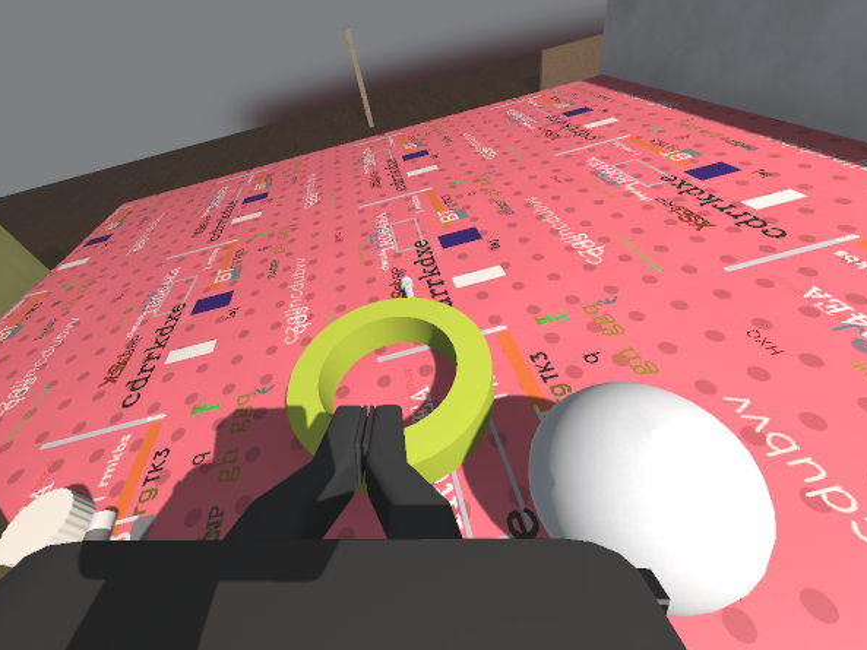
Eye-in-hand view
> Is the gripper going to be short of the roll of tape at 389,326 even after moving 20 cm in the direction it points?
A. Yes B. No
B. No
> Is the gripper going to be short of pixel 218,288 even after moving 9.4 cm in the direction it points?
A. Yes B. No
A. Yes
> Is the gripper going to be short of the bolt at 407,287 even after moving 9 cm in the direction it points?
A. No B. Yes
B. Yes
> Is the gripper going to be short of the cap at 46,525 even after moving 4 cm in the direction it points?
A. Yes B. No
B. No
